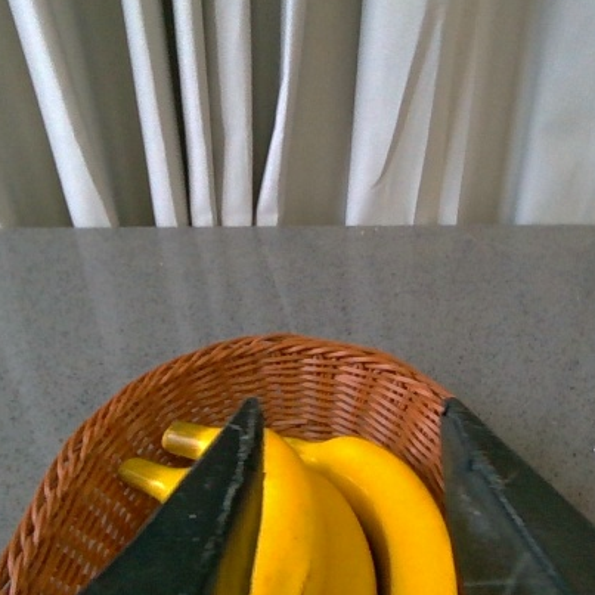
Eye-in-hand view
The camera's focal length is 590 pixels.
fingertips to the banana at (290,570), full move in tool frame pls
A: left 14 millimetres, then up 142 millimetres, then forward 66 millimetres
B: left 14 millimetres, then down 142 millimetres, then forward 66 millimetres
B
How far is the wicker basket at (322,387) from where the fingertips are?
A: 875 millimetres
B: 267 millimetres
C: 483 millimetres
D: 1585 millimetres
B
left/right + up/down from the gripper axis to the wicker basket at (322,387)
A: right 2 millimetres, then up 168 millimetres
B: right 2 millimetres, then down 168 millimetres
B
